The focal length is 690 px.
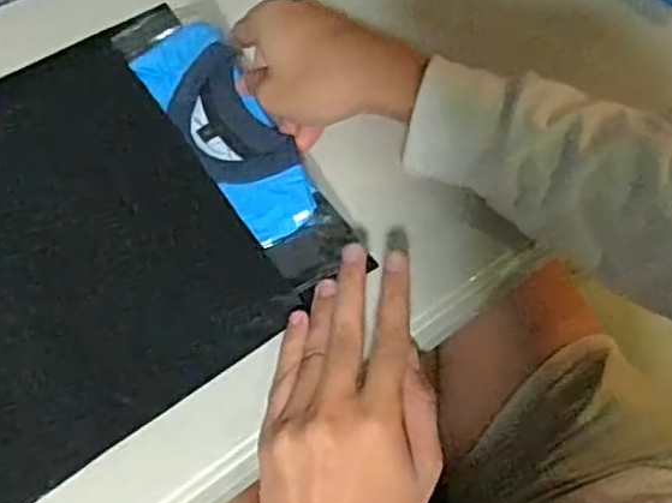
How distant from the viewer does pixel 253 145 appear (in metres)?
0.464

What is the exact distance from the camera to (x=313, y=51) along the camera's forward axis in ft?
1.270

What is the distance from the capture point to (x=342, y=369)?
14.70 inches

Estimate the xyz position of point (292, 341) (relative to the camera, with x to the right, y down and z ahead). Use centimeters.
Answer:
(-2.3, 4.9, 40.3)

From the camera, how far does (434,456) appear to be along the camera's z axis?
0.379m

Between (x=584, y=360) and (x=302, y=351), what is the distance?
28.1 cm

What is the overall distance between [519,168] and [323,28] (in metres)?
0.137

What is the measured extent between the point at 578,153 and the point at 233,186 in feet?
0.723

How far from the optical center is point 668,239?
13.37 inches

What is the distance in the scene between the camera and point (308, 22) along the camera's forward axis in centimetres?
39.1

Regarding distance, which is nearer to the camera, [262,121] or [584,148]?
[584,148]

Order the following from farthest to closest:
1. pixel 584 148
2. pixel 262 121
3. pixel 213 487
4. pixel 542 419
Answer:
pixel 542 419, pixel 262 121, pixel 213 487, pixel 584 148

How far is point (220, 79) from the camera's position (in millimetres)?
487

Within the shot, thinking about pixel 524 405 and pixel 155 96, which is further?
pixel 524 405

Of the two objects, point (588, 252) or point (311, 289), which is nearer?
point (588, 252)

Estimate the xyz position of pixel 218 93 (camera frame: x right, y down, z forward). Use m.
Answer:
(-0.080, -0.111, 0.484)

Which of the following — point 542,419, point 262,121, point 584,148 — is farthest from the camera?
point 542,419

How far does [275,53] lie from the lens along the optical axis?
1.311 ft

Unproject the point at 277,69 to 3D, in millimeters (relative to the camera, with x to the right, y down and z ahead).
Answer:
(-34, -106, 400)

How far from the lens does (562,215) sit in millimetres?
366

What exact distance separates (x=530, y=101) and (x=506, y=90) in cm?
1.6

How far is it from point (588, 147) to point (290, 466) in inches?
8.59

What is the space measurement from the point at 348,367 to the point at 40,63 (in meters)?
0.329
